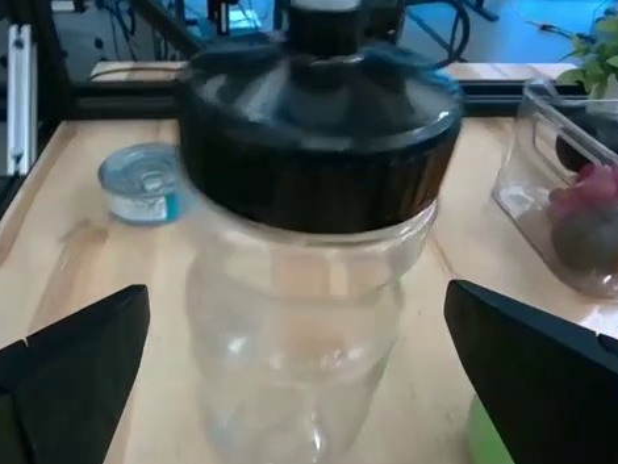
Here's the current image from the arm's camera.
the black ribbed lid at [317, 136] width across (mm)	36
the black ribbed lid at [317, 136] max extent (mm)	57
